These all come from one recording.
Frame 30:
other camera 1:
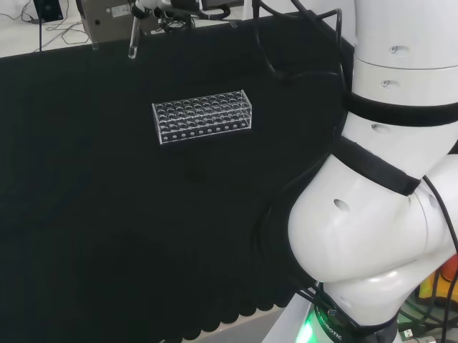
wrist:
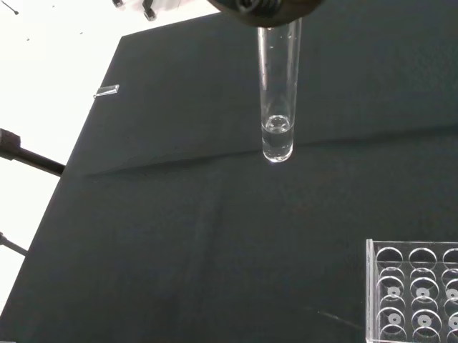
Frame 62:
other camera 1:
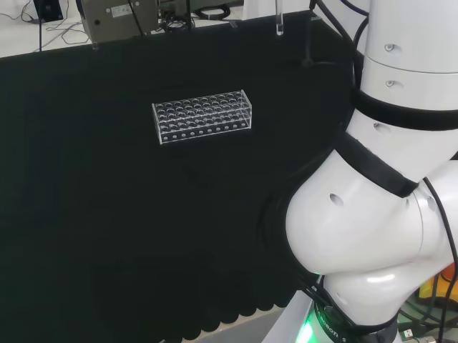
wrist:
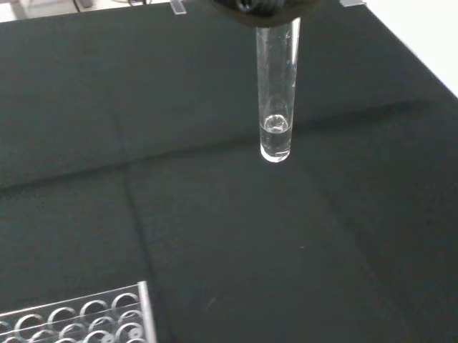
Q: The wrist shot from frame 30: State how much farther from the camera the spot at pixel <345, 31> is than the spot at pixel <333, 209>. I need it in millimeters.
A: 173
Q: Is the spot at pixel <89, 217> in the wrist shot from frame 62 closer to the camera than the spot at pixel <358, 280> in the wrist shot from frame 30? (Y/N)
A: N.
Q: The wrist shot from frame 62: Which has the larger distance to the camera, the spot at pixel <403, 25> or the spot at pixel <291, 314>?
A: spot at pixel <403, 25>
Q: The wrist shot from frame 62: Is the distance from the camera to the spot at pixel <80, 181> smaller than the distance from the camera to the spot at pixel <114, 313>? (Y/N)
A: N.
